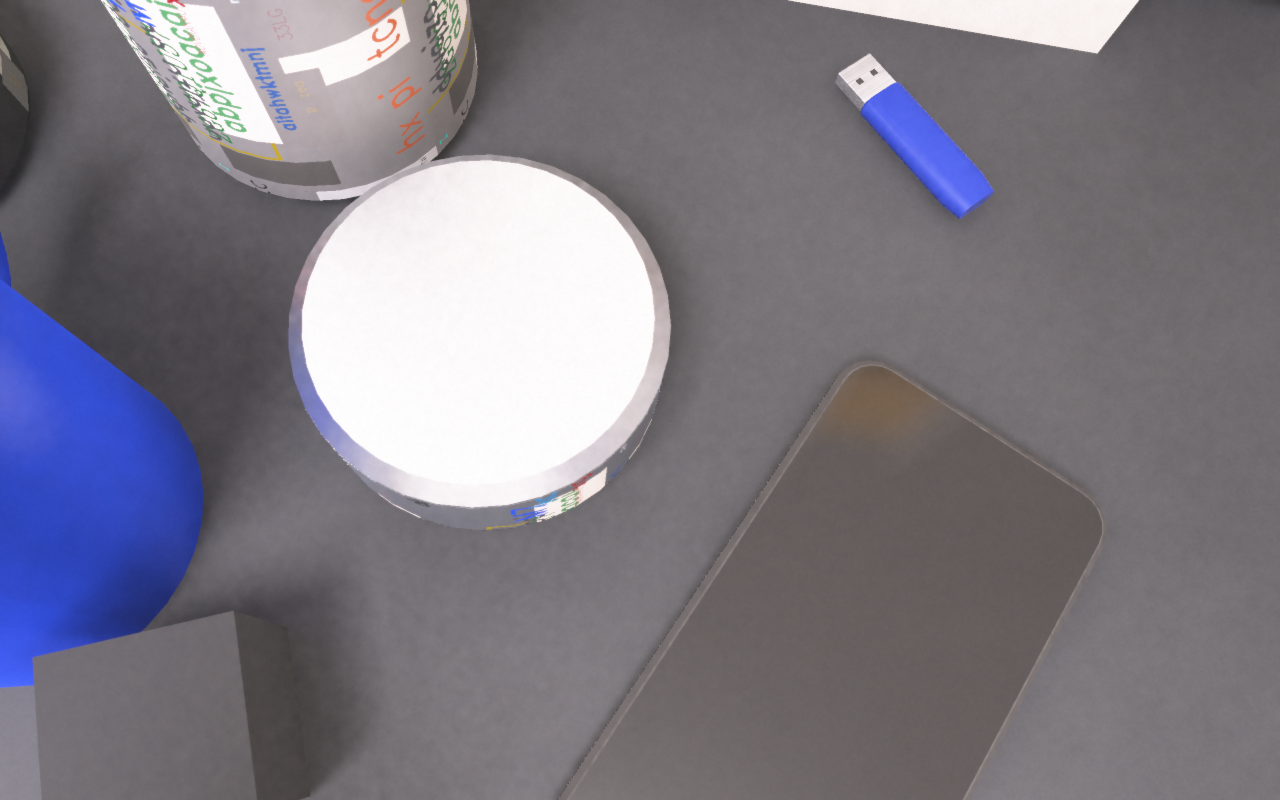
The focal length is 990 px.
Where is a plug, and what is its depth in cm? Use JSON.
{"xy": [915, 137], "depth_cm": 27.1}
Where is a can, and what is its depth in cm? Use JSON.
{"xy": [481, 340], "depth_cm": 21.7}
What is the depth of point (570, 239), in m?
0.225
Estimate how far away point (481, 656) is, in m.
0.230
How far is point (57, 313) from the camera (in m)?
0.249
